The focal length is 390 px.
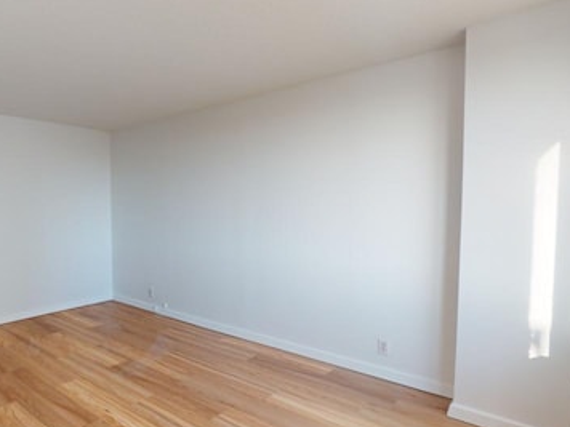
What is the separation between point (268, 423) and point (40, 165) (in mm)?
3871

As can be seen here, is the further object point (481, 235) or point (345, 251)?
point (345, 251)

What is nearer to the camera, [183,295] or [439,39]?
[439,39]

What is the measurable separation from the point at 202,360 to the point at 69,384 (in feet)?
3.49

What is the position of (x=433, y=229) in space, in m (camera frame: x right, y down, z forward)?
(0.98, 0.12, 2.89)

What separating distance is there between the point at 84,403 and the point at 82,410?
0.08 meters

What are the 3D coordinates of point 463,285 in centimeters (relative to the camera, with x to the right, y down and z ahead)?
(104, 44, 256)

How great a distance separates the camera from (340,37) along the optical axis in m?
2.53

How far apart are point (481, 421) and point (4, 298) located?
4.53 m

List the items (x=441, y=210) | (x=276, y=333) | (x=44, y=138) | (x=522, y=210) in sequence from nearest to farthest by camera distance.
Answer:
1. (x=522, y=210)
2. (x=441, y=210)
3. (x=276, y=333)
4. (x=44, y=138)

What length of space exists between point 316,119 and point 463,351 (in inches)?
78.3

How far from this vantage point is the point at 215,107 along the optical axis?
399cm

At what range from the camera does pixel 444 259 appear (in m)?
2.86

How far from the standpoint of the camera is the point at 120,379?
2.75 metres

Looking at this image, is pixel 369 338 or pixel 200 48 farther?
pixel 369 338

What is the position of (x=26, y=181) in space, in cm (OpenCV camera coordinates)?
(-304, -38, 410)

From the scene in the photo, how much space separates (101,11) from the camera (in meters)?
1.94

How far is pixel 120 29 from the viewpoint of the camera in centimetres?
215

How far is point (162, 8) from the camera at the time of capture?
6.45ft

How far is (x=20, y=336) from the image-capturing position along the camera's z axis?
3.49m

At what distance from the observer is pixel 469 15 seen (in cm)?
237

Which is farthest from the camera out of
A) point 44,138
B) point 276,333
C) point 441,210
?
point 44,138

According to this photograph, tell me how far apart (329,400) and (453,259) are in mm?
1270
